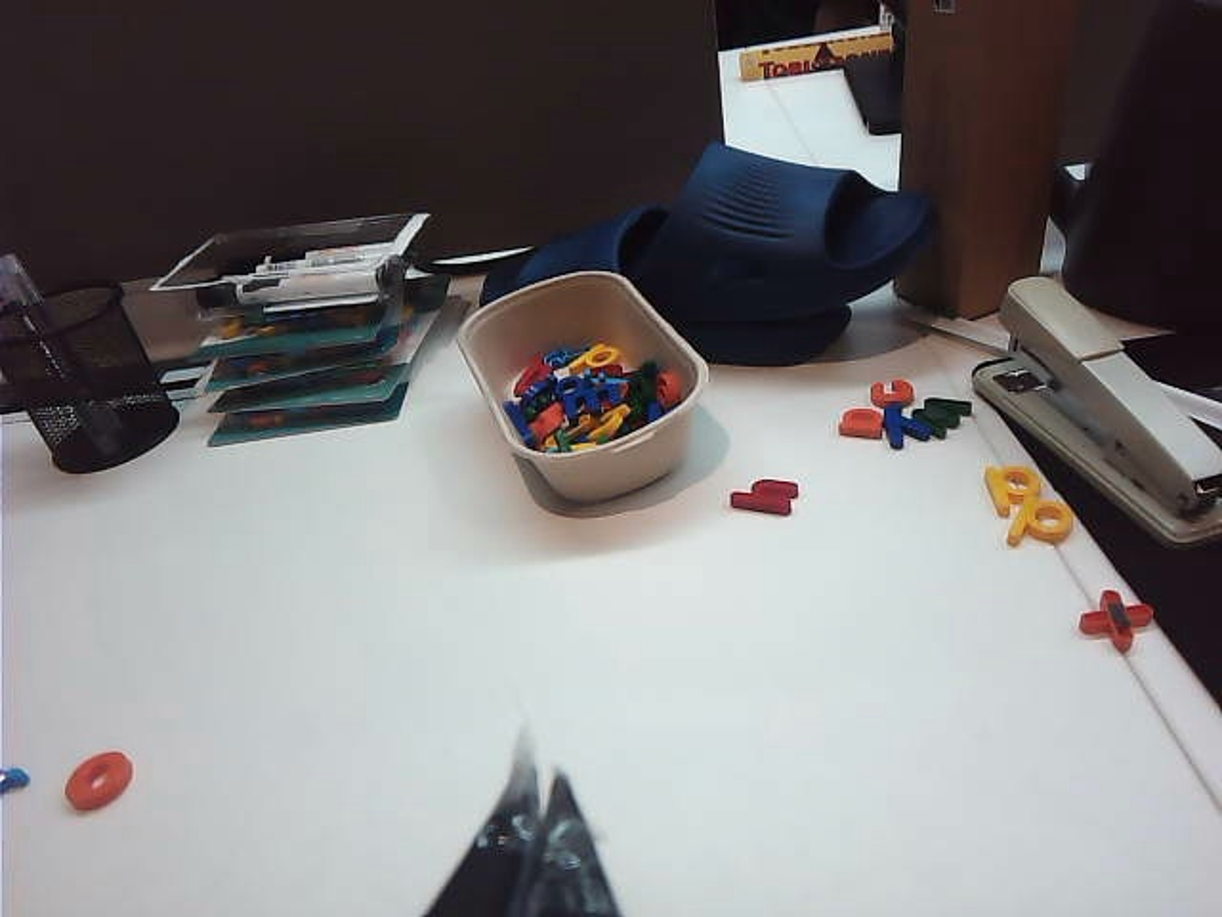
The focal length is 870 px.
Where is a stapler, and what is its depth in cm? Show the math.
Pixel: (1066, 383)
Edges: (1070, 464), (1146, 375)
Span in pixels = sqrt((1146 - 1070)^2 + (464 - 375)^2) = 117 px
Physical span ≈ 5.3 cm
Distance from the camera = focal length * physical span / span in pixels = 870 * 5.3 / 117 = 39.4 cm
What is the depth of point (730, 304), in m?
0.540
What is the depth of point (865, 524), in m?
0.423
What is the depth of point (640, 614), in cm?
39.6
